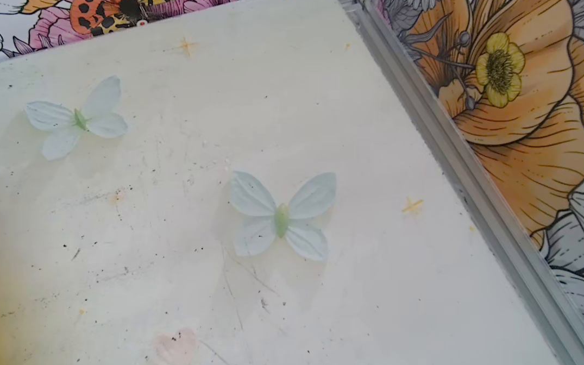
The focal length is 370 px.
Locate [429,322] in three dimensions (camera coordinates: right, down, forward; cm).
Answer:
(11.1, 10.8, 30.4)

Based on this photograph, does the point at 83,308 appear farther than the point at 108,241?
No

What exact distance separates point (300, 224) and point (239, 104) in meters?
0.147

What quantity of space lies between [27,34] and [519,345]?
59.0 cm

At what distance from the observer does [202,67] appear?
16.53 inches

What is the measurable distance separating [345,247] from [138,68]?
11.76 inches

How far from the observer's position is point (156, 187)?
0.345 meters

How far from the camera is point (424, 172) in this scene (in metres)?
0.370

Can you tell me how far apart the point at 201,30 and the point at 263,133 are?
0.165 metres

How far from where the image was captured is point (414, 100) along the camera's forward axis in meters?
0.431

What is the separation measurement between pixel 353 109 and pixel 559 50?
0.173m

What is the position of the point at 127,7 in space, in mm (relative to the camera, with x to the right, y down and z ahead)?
(-205, -201, 445)

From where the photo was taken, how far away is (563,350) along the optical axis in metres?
0.335

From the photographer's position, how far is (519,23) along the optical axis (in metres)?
0.350

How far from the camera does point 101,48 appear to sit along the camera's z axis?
1.405 ft

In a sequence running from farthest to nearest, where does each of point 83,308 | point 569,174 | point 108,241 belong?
point 569,174, point 108,241, point 83,308

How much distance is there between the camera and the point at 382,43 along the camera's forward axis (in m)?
0.476

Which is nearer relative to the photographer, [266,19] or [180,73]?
[180,73]

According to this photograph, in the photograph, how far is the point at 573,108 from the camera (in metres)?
0.323

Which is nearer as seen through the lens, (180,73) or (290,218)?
(290,218)

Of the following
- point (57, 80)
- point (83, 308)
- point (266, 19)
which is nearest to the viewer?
point (83, 308)

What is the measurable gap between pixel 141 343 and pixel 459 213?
0.299m

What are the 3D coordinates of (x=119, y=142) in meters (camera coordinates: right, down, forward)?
(-0.180, -0.038, 0.367)
